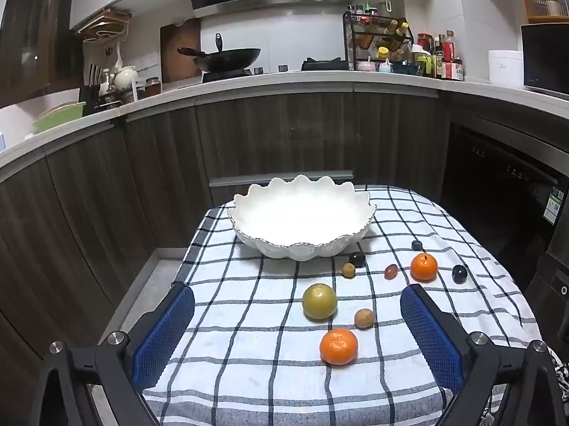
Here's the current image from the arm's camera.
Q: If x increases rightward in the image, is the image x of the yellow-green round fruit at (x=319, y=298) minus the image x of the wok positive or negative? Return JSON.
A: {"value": "positive"}
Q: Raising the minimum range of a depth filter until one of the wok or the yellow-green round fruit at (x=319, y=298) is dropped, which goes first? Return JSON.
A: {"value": "the yellow-green round fruit"}
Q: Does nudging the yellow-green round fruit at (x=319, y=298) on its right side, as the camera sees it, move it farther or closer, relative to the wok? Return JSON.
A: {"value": "closer"}
